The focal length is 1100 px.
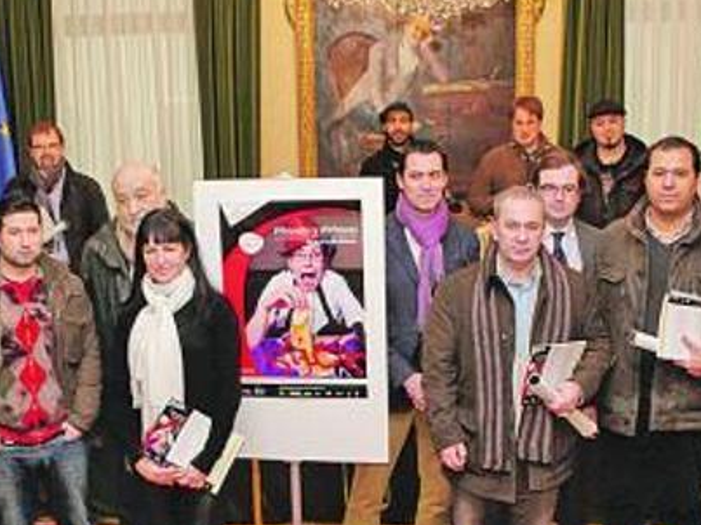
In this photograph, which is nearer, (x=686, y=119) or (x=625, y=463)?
(x=625, y=463)

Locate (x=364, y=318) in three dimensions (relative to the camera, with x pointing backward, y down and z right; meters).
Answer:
(-3.64, 0.19, 0.05)

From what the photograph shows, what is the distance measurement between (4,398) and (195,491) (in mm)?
735

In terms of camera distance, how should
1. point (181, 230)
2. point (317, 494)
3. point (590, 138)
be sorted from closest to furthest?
point (181, 230) → point (317, 494) → point (590, 138)

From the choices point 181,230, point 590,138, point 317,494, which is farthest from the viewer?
point 590,138

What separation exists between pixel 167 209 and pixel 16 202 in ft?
1.68

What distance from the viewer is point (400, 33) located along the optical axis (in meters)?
7.00

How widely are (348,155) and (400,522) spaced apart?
2.91 m

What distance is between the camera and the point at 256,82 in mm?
7038

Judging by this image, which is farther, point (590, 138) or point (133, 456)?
point (590, 138)

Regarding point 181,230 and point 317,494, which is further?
point 317,494

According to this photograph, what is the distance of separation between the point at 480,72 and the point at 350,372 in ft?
12.4

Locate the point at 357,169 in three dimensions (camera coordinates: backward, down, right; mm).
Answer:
(-7162, -600, 42)

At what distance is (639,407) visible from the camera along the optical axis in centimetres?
376

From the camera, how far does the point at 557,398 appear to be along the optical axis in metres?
3.57

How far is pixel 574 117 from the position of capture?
694cm

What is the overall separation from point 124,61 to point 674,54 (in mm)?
3466

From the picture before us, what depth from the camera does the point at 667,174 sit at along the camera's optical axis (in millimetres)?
3611

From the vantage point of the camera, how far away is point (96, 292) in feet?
13.5

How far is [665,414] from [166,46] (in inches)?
177

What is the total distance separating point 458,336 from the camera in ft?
11.9

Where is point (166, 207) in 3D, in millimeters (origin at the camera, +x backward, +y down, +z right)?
(-3686, -184, -621)

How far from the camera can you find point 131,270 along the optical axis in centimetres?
409
